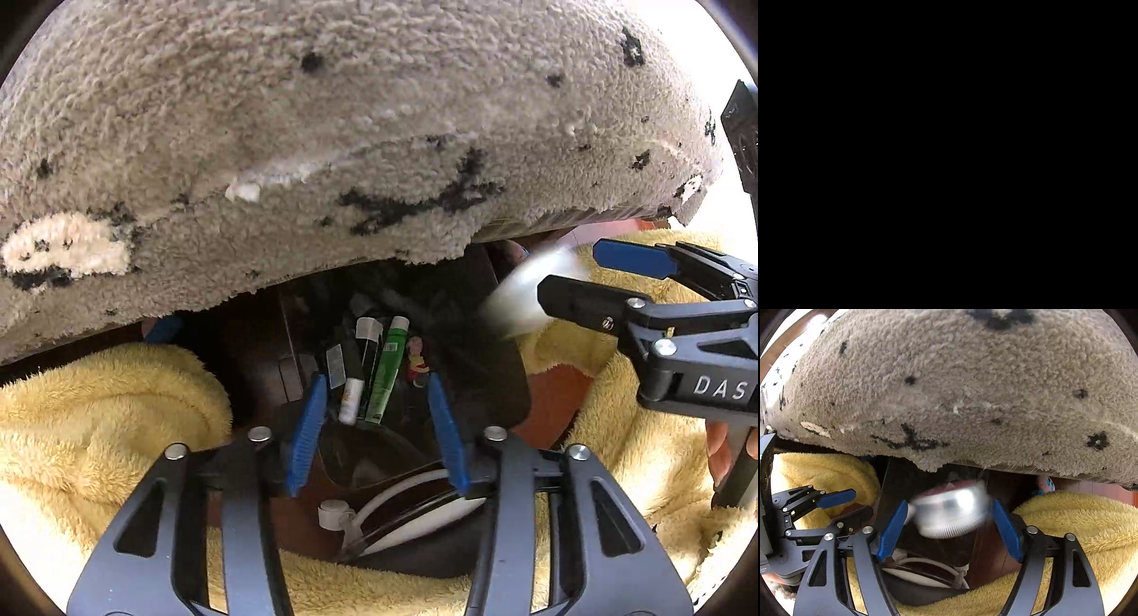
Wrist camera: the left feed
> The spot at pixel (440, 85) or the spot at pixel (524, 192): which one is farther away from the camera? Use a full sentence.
Seen from the camera, of the spot at pixel (440, 85) and the spot at pixel (524, 192) the further one is the spot at pixel (524, 192).
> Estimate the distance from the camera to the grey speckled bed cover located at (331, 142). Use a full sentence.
As far as I can tell, the grey speckled bed cover located at (331, 142) is 8.9 centimetres from the camera.
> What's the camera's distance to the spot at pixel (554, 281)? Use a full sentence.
Seen from the camera, the spot at pixel (554, 281) lies at a depth of 11.0 centimetres.
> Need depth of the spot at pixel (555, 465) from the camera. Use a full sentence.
Measured from the camera, the spot at pixel (555, 465) is 6.2 centimetres away.
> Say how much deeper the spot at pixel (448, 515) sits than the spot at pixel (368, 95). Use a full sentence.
Relative to the spot at pixel (368, 95), the spot at pixel (448, 515) is further back by 15.8 centimetres.
